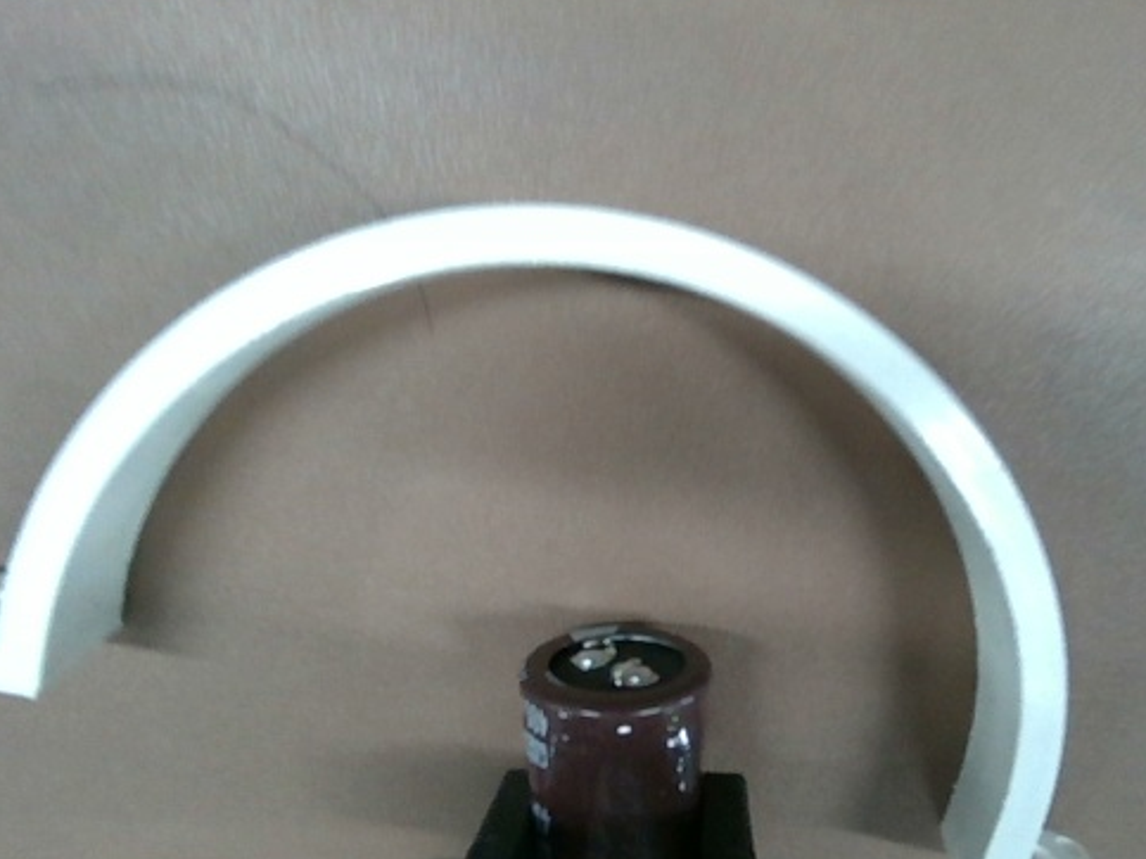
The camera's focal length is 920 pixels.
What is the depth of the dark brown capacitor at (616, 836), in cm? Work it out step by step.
Actual size ≈ 2.4 cm
Edge pixels: (542, 836), (698, 836)
Size in the image = 698 - 542 = 156 px
Distance = focal length · actual size / size in the image = 920 · 2.4 / 156 = 14.2 cm
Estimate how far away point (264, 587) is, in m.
0.155
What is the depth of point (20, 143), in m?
0.136
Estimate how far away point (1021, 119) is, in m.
0.140
